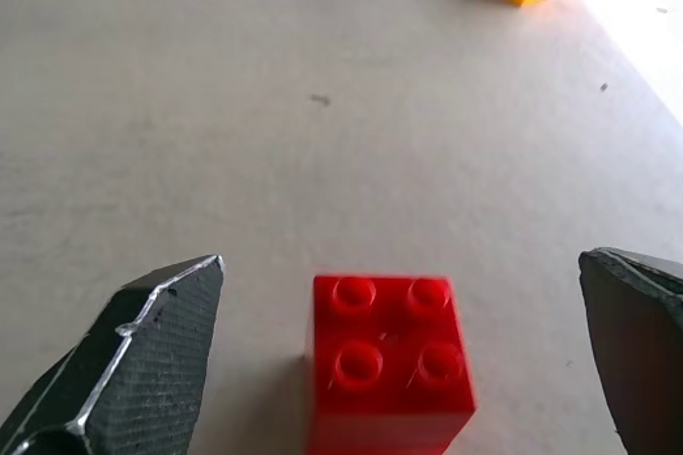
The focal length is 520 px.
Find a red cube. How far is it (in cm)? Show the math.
Pixel: (387, 370)
Edge pixels: (311, 373), (470, 377)
Span in the image = sqrt((470 - 311)^2 + (377 - 373)^2) = 159 px
Real span ≈ 3.1 cm
Distance from the camera = focal length * real span / span in the image = 520 * 3.1 / 159 = 10.1 cm
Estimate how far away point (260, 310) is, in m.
0.14
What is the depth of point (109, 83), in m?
0.20
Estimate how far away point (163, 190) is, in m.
0.17
